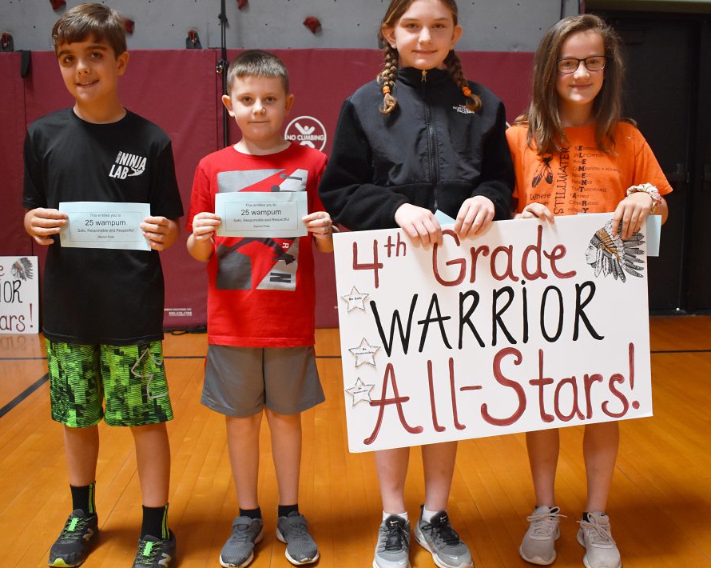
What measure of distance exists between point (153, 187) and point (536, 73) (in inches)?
40.0

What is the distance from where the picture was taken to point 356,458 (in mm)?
2497

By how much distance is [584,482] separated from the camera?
2.26m

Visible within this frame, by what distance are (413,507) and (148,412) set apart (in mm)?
877

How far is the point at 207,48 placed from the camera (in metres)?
4.54

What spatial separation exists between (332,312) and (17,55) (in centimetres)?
267

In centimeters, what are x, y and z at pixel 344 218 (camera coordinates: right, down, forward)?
(-3, -16, 162)

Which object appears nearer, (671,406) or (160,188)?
(160,188)

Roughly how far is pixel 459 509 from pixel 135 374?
1071mm

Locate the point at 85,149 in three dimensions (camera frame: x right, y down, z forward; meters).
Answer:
(-0.66, -0.33, 1.66)

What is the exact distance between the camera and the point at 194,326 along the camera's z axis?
461 cm

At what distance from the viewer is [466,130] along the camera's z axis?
5.37ft

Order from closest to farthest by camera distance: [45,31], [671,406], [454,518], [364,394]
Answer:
[364,394]
[454,518]
[671,406]
[45,31]

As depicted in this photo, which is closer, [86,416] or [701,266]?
[86,416]

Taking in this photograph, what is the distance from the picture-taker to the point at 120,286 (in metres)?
1.67

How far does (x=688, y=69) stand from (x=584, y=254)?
4.08m

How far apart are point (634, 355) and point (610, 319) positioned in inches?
4.4

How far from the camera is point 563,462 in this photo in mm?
2433

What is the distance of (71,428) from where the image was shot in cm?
179

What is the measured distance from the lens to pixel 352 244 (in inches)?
60.7

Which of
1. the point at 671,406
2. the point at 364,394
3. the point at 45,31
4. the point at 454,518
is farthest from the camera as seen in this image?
the point at 45,31

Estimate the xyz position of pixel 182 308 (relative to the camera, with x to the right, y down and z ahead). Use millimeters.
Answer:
(-1185, 167, 4611)

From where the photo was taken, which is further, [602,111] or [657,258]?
[657,258]
